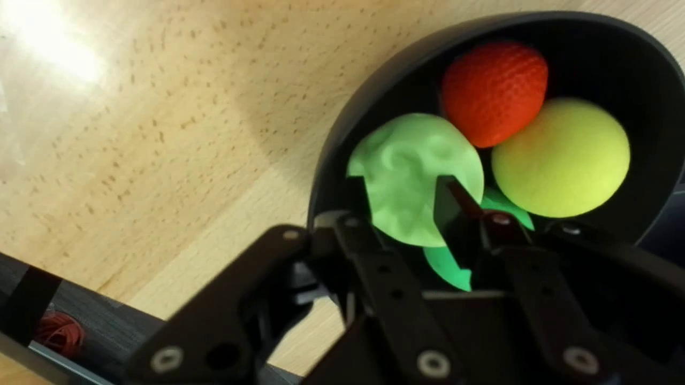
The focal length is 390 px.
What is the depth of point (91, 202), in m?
0.211
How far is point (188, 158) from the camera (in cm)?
20.5
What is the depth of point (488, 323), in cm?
8.6
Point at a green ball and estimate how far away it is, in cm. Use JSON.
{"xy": [417, 148], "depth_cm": 16.5}
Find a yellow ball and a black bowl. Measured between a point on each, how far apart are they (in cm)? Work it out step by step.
Yellow ball: at (560, 163), depth ≈ 16.8 cm
Black bowl: at (614, 68), depth ≈ 16.9 cm
Gap in the image plane ≈ 4.7 cm
Depth gap = 16.9 − 16.8 = 0.1 cm
Distance = √(gap in the image plane² + depth gap²) = √(4.7² + 0.1²) = 4.7 cm
